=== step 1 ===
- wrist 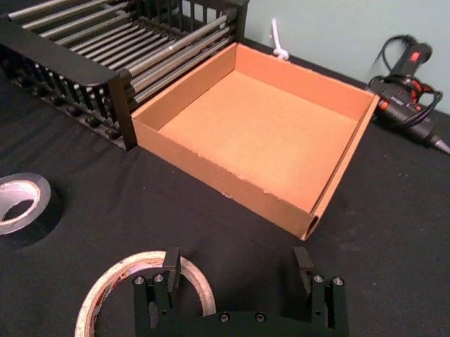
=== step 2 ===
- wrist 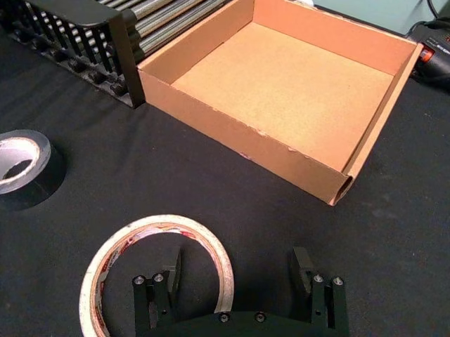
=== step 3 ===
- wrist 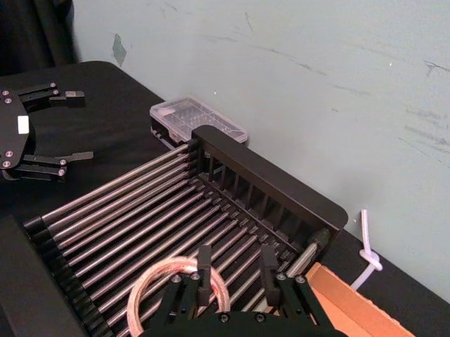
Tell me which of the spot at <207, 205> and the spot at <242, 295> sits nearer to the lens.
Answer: The spot at <242, 295>
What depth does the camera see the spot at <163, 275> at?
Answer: Approximately 288 mm
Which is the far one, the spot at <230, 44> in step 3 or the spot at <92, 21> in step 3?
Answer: The spot at <92, 21> in step 3
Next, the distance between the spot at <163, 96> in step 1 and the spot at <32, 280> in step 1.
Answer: Approximately 200 mm
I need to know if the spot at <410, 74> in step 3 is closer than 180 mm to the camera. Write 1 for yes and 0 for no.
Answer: 0
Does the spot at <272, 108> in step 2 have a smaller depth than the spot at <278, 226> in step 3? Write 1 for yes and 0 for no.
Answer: 1
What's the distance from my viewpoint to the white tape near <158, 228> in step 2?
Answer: Approximately 195 mm
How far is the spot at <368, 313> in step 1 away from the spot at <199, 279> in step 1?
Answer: Approximately 127 mm
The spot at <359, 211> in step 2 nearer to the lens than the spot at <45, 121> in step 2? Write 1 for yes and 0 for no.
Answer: 1
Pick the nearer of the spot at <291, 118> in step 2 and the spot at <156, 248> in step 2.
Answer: The spot at <156, 248> in step 2
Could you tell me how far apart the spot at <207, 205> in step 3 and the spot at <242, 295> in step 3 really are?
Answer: Approximately 124 mm
